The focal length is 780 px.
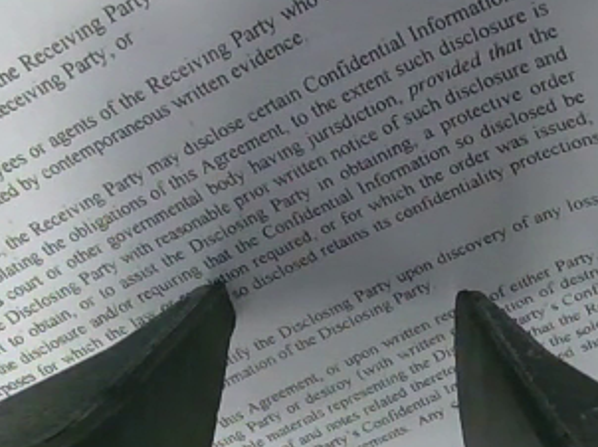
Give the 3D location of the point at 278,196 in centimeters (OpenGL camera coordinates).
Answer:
(-0.4, 0.5, -14.3)

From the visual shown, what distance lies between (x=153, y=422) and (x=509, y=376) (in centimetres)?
4.6

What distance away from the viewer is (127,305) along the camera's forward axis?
154mm

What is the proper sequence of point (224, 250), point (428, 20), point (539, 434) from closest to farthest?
point (539, 434) → point (428, 20) → point (224, 250)

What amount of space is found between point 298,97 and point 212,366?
4.9 cm

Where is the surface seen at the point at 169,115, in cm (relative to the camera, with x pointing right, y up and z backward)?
(-2.2, 1.9, -13.6)

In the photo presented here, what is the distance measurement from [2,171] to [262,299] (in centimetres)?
5.3

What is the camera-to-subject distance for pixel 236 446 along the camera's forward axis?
0.171 metres

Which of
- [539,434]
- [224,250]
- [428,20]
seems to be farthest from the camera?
[224,250]

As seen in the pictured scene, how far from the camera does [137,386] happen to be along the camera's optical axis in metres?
0.097

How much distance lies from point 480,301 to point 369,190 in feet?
0.094

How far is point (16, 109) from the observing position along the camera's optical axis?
13.5 centimetres

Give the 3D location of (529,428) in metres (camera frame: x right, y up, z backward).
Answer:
(0.025, -0.022, -0.081)

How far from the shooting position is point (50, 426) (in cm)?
8.3

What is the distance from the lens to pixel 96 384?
0.316ft

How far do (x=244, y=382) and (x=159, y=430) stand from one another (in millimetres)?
58

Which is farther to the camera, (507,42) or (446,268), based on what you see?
(446,268)

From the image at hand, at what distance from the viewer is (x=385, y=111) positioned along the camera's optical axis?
0.135m

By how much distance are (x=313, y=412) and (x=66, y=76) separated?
0.278 ft

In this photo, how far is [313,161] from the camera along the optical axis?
0.458ft

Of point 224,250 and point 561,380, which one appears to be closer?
point 561,380

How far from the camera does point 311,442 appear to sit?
17.0 cm

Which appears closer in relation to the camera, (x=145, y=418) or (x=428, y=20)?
(x=145, y=418)
